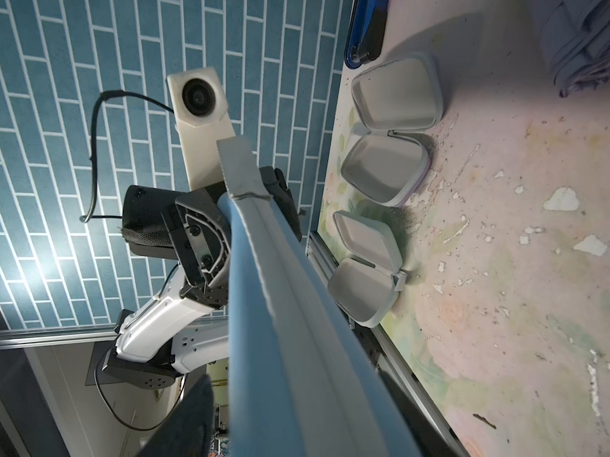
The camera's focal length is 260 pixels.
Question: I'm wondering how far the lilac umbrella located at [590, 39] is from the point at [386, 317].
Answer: around 13.4 in

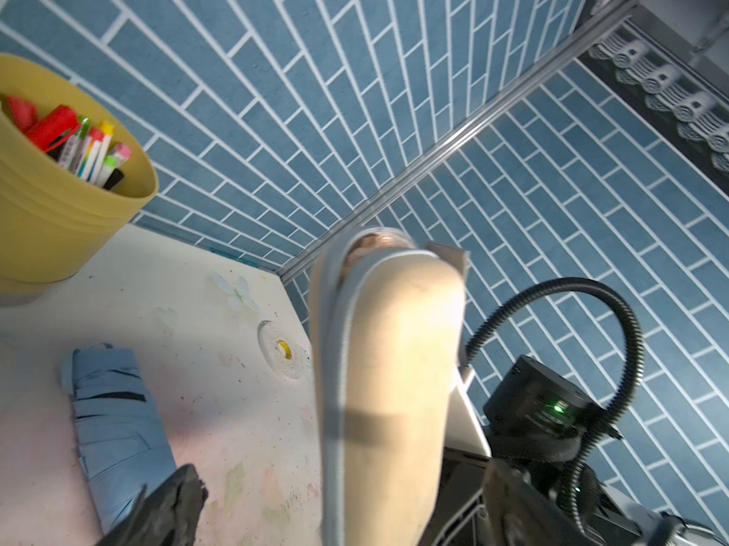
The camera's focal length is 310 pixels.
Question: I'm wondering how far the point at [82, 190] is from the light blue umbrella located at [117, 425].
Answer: around 7.0 in

